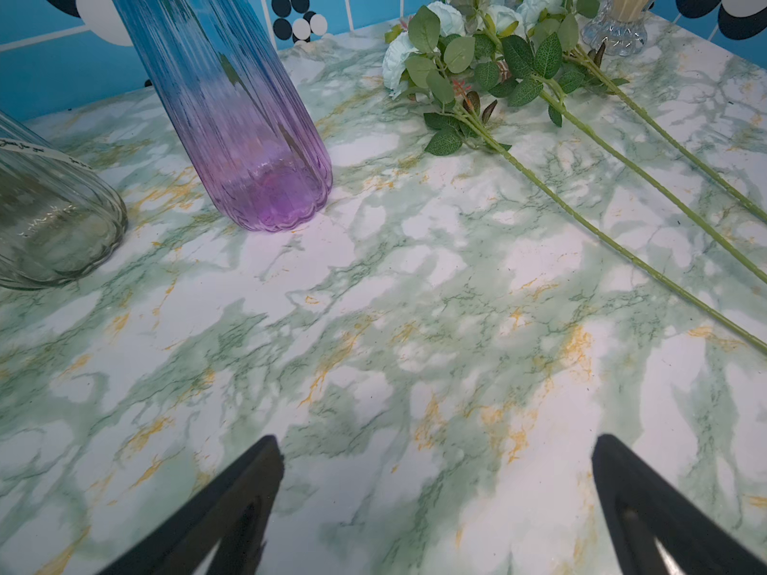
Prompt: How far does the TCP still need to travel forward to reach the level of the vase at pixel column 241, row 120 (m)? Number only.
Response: 0.193

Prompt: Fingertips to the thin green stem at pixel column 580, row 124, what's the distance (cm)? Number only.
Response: 35.4

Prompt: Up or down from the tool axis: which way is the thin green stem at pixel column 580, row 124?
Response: up

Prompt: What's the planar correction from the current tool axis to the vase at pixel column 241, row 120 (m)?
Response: left: 0.138 / up: 0.073

